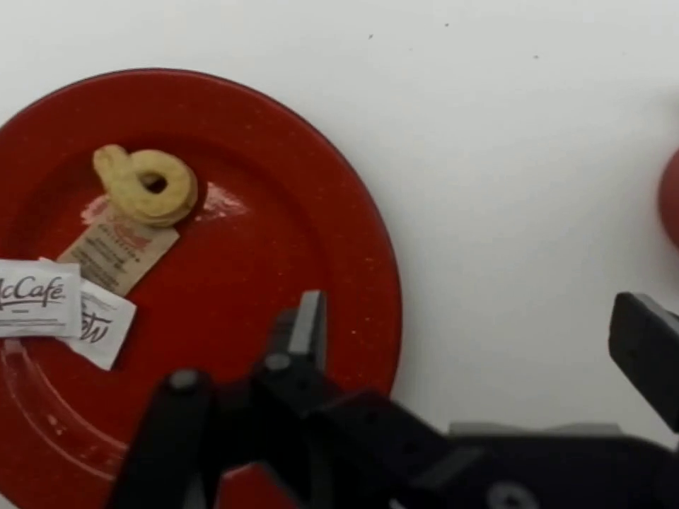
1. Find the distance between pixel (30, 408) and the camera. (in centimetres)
30.4 centimetres, roughly.
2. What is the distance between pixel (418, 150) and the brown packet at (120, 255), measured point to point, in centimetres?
I get 17.9 centimetres.
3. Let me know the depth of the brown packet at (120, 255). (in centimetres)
The brown packet at (120, 255) sits about 30.2 centimetres away.
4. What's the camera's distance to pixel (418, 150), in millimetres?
Looks like 289 millimetres.
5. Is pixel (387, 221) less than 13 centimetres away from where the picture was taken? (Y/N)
N
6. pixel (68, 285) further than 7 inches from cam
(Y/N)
Y
